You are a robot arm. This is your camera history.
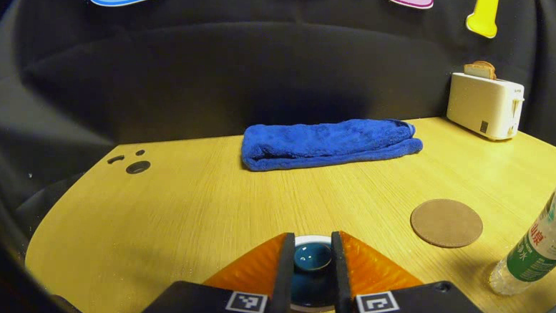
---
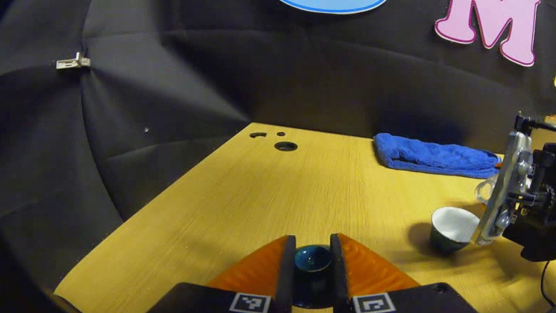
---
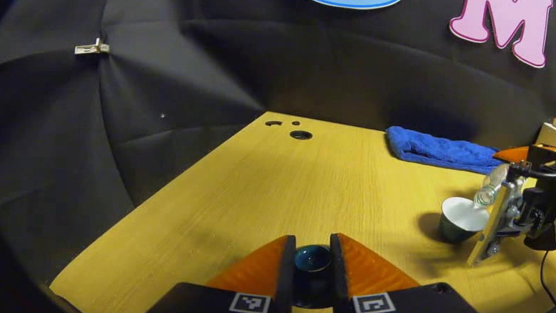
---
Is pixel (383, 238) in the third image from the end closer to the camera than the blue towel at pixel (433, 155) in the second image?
Yep.
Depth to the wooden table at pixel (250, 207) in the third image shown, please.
Roughly 0.303 meters.
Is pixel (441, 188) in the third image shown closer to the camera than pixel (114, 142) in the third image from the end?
Yep.
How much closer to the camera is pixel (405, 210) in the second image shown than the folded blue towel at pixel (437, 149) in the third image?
0.172 meters.
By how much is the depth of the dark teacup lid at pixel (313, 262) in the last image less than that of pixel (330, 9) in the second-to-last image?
0.276 meters.
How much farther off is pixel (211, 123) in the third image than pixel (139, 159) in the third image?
Roughly 0.102 meters.
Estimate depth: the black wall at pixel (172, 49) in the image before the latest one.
Roughly 0.526 meters.
